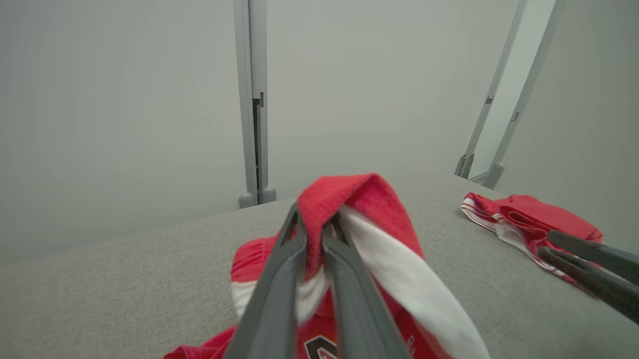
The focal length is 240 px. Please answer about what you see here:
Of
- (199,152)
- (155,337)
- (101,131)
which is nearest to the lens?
(155,337)

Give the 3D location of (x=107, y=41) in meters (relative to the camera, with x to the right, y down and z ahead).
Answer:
(-0.363, -0.254, 0.402)

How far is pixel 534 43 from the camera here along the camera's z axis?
974 mm

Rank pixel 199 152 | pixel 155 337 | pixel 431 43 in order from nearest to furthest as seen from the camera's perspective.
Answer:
pixel 155 337, pixel 199 152, pixel 431 43

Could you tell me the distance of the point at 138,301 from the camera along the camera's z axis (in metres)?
0.223

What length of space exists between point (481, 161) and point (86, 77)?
59.77 inches

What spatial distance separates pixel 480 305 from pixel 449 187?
0.340 m

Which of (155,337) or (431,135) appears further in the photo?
(431,135)

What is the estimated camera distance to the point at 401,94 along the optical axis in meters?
0.813

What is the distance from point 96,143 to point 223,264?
412mm

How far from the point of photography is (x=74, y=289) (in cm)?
22.8

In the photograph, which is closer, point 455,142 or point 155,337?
point 155,337

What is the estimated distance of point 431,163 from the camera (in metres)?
1.080

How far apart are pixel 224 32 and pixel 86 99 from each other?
28.2cm

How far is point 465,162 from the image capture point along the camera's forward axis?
1202mm

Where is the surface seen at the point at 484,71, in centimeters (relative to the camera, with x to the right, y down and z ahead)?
(66.9, -47.8, 97.3)

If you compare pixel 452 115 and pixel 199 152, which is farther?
pixel 452 115

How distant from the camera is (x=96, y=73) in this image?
0.414 m

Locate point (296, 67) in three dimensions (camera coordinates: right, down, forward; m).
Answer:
(-0.057, -0.300, 0.604)

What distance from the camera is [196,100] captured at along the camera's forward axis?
0.519 m

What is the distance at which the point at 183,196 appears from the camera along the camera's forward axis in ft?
1.949

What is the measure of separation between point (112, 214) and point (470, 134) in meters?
1.352

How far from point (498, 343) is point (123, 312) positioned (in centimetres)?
35.1
